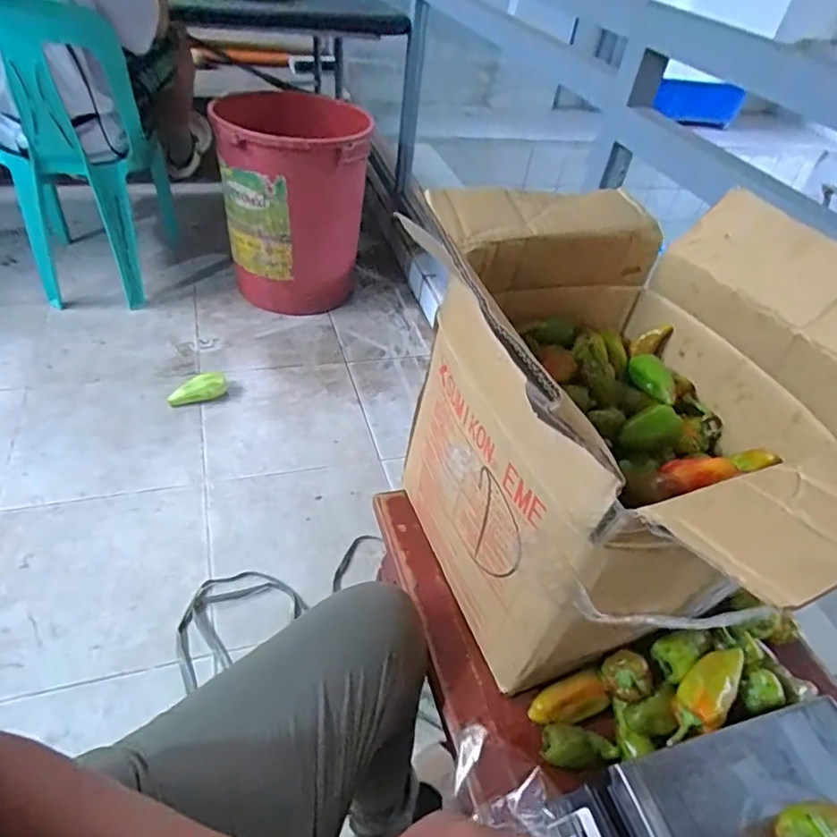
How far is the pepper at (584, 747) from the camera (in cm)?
55.9
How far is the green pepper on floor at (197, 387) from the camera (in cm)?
147.1
